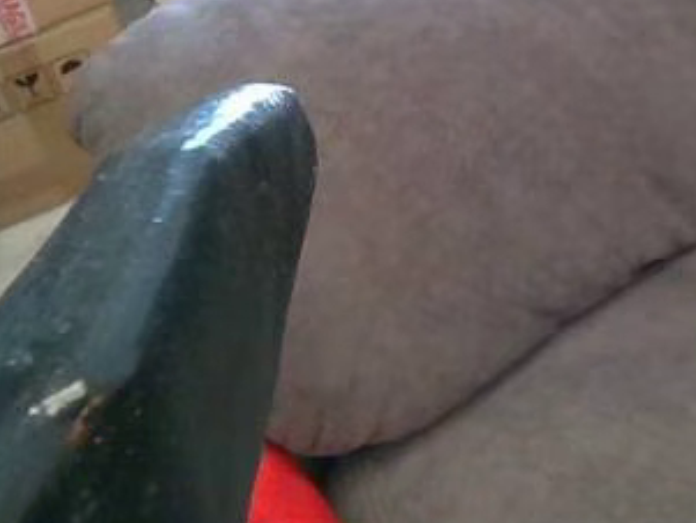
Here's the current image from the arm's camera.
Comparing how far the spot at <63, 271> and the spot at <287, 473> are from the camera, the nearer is the spot at <63, 271>.
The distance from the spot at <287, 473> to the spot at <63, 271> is 40.6 centimeters.
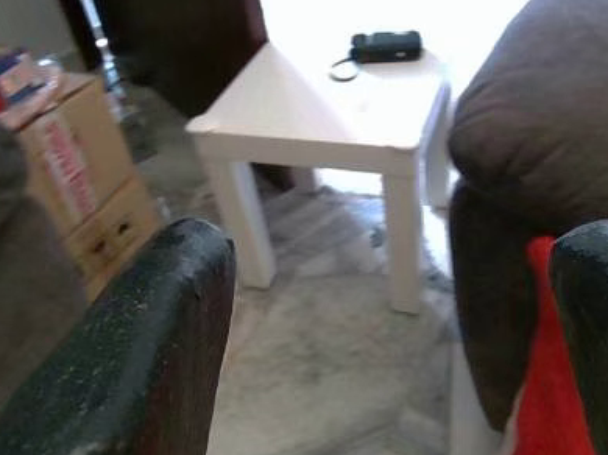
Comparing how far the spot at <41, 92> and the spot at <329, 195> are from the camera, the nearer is the spot at <41, 92>.
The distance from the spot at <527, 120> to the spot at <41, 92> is 69.6 centimeters.
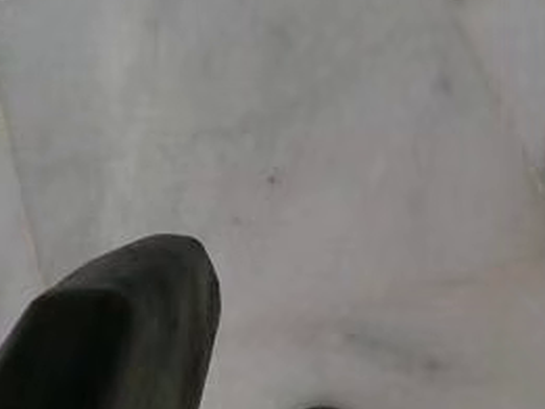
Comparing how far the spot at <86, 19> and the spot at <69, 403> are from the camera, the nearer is the spot at <69, 403>.
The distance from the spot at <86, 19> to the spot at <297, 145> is 20.0 centimeters.
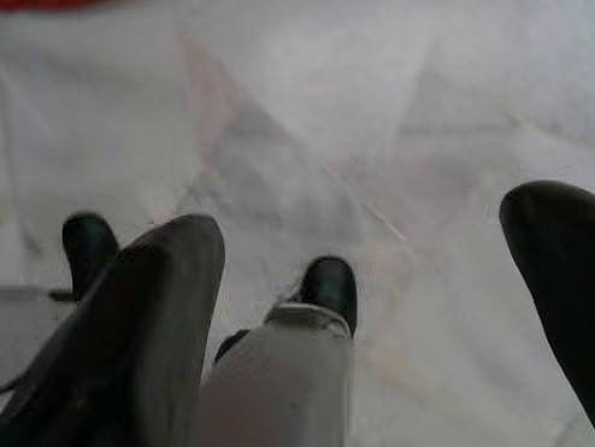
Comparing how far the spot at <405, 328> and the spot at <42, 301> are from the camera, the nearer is the spot at <42, 301>.
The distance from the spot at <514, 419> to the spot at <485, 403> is 4.4 centimeters.
